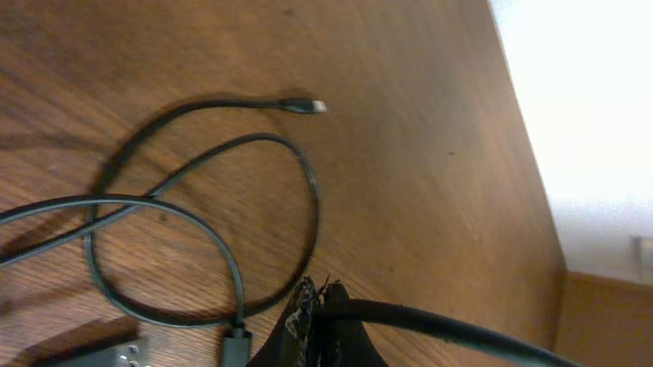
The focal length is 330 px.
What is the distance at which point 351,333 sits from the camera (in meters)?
0.07

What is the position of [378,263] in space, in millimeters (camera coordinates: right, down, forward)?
(41, 65, 271)

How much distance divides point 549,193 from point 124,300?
76.8 cm

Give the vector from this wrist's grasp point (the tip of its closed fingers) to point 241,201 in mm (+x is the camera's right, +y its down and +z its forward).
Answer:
(-46, -24, 86)

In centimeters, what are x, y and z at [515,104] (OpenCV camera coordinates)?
(30.3, -12.8, 52.9)

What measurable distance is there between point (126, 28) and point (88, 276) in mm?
105

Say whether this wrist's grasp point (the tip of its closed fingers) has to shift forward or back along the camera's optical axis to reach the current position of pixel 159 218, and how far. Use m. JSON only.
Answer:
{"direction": "forward", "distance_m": 0.056}

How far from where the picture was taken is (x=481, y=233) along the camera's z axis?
17.06 inches

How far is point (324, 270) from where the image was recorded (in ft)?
0.75

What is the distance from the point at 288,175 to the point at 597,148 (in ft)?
1.89

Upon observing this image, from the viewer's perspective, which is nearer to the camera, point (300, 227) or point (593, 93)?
point (300, 227)

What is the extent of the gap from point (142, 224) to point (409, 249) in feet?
0.75

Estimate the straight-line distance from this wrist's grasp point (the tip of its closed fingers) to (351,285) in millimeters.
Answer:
160

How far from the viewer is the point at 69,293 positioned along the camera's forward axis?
128 mm

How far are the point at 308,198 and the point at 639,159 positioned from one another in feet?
1.94

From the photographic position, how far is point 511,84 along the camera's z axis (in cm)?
50.5

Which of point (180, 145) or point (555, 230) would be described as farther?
point (555, 230)

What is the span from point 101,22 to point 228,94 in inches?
2.35

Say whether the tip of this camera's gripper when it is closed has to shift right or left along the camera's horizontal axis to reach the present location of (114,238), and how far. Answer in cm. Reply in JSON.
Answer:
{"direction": "left", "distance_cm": 8.9}

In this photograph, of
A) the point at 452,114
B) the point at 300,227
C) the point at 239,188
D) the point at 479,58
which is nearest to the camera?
the point at 239,188

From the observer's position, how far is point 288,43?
0.20 m

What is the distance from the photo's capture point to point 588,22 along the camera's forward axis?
1.269 feet

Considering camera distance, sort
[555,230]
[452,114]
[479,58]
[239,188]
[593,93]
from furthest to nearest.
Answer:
1. [555,230]
2. [593,93]
3. [479,58]
4. [452,114]
5. [239,188]

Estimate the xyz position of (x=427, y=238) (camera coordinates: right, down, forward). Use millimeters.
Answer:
(99, 54, 330)

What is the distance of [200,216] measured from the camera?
0.17 m

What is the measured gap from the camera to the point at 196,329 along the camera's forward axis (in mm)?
164

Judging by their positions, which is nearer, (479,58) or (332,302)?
(332,302)
